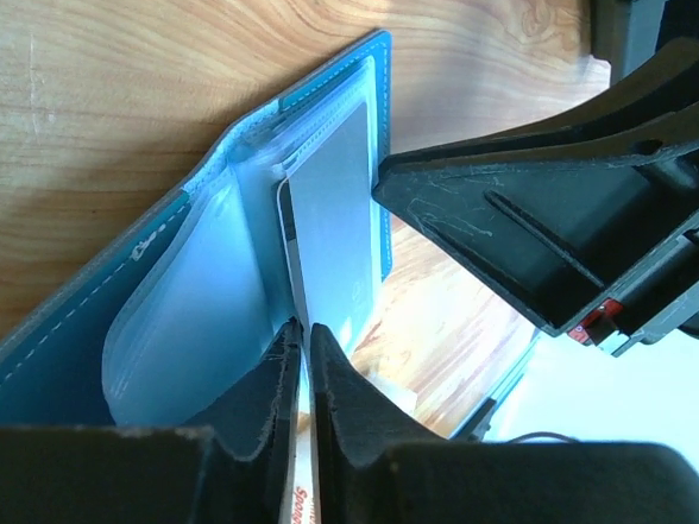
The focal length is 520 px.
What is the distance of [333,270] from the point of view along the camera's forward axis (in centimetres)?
16.8

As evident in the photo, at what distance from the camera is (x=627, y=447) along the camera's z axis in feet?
0.113

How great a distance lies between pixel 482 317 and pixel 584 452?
1.368ft

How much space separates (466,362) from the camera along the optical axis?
457 mm

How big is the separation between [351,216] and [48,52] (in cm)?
10.3

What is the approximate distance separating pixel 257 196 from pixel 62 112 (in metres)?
0.047

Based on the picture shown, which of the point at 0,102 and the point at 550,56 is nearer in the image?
the point at 0,102

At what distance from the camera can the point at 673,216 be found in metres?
0.164

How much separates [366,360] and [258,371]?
0.165 m

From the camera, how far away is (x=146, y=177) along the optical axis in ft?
0.370

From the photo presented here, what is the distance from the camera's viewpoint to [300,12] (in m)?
0.134

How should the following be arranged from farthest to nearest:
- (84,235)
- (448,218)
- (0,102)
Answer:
(448,218) → (84,235) → (0,102)

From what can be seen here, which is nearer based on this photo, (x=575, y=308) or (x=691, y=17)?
(x=575, y=308)

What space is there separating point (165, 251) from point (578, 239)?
137 mm

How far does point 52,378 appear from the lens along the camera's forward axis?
9.5 cm

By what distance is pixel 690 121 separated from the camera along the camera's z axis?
0.517 feet

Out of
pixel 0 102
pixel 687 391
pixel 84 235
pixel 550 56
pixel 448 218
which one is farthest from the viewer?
pixel 687 391

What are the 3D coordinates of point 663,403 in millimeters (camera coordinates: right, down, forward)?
(422, 191, 718)

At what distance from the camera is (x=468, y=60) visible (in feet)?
0.756

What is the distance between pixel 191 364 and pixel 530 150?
12.3cm

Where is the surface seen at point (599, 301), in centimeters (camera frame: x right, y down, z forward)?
(8.1, 1.3, 17.4)

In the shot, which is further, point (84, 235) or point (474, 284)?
point (474, 284)

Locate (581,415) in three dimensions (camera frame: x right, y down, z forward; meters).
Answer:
(0.344, 0.228, 0.784)
